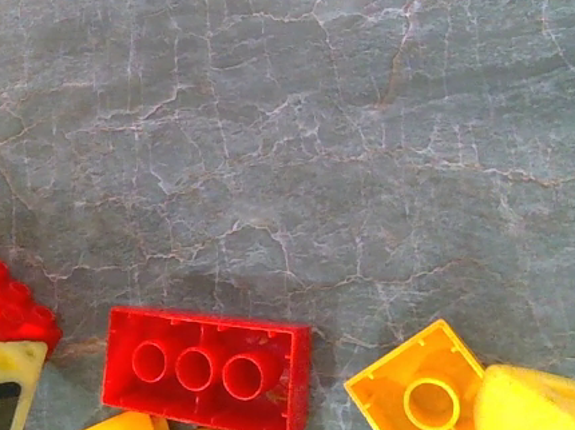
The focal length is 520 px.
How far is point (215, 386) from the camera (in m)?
0.162
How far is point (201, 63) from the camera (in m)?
0.201
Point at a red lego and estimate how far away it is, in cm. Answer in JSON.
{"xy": [223, 373], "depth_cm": 15.6}
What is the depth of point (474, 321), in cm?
15.0
